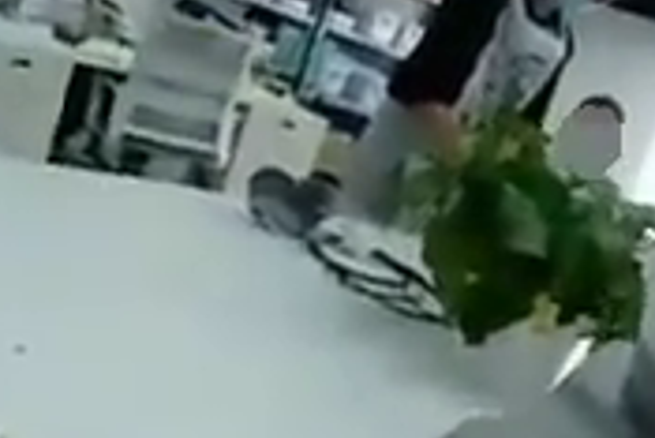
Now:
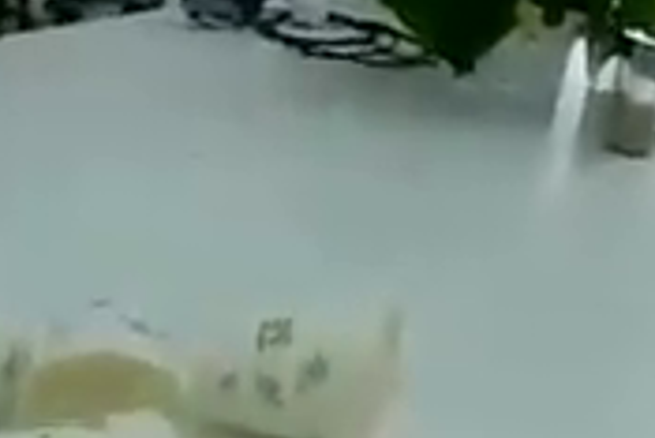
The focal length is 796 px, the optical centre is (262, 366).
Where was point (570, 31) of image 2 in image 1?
[577, 333]
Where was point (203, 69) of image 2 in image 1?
[250, 268]
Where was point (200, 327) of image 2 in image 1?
out of view
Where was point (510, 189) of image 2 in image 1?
out of view
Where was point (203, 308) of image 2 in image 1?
out of view
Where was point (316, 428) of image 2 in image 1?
out of view
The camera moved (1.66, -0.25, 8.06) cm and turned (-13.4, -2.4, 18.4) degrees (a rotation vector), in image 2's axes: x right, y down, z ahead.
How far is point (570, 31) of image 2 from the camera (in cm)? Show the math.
Match in image 1: (577, 333)
Lens distortion: too large to triangulate
Depth by eye ≈ 74.2 cm
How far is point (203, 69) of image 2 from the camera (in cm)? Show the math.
Match in image 1: (250, 268)
Lens distortion: too large to triangulate
Depth by eye ≈ 89.2 cm
